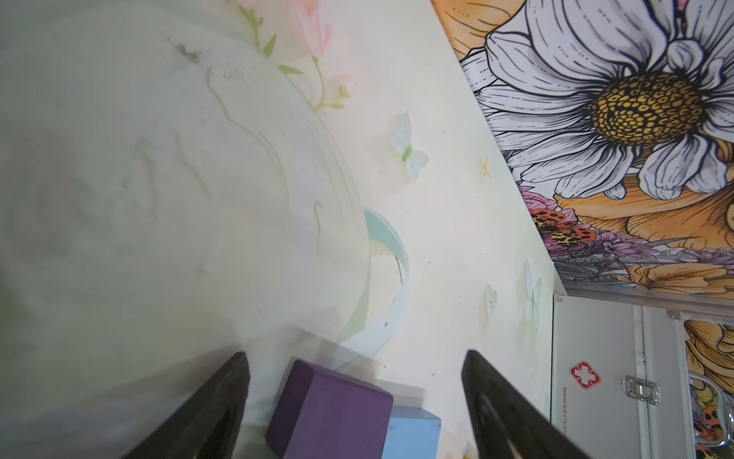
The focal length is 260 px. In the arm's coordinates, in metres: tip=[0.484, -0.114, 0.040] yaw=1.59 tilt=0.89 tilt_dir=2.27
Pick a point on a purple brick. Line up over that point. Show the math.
Purple brick: at (330, 409)
Where the gripper would land: (310, 341)
Offset right in the image ≈ 0.001 m
Offset up in the image ≈ -0.022 m
Image right, in the arm's axes = (cos(yaw), sin(yaw)) = (cos(1.59), sin(1.59)) = (-0.019, 1.000)
Image up, in the arm's axes = (-sin(yaw), cos(yaw)) = (-1.000, -0.019)
Move = offset right × image right + offset up × image up = 0.001 × (-0.019, 1.000) + (-0.022) × (-1.000, -0.019) = (0.022, 0.001) m
Target = tip + move = (0.484, -0.114) + (0.022, 0.001) = (0.506, -0.113) m
Distance to move = √(0.022² + 0.001²) = 0.022 m
Lined up already (within 0.02 m)? 0.022 ≥ 0.02, so no
